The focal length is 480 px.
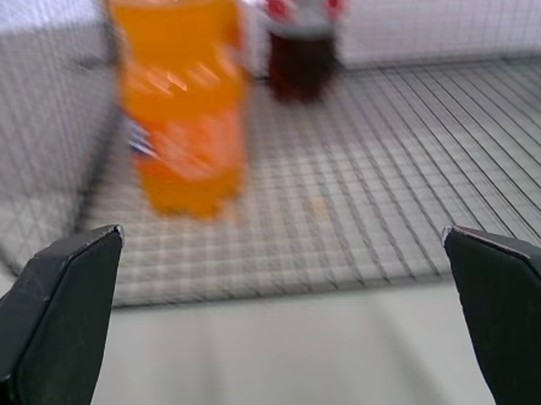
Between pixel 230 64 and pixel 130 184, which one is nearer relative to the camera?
pixel 230 64

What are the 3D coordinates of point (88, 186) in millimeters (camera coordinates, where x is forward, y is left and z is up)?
(306, 117, 11)

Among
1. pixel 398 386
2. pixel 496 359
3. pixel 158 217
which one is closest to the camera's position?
pixel 496 359

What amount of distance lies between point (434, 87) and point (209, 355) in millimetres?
312

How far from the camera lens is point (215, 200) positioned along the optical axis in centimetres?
26.9

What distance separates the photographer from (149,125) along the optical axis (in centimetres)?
24.7

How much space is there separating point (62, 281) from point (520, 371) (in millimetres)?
75

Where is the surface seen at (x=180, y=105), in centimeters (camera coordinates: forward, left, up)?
(23.4, 4.4, 4.7)

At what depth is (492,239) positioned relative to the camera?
0.300ft

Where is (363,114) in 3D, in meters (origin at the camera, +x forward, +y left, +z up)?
(0.376, -0.070, 0.068)

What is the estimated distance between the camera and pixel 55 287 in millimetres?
70

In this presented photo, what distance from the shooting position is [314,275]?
0.236 m

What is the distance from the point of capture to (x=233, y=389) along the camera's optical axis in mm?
183

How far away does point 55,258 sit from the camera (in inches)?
3.00

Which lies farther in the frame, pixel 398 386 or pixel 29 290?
pixel 398 386

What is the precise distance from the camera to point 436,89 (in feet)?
1.333

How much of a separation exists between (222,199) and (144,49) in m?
0.091

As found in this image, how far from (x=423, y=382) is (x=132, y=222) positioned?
0.175 m

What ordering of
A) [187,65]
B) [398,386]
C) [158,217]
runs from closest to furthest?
[398,386], [187,65], [158,217]

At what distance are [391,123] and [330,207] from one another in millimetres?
115

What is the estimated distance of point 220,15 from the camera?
0.220 meters

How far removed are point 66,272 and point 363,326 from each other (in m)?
0.159

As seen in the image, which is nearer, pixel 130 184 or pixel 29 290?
pixel 29 290
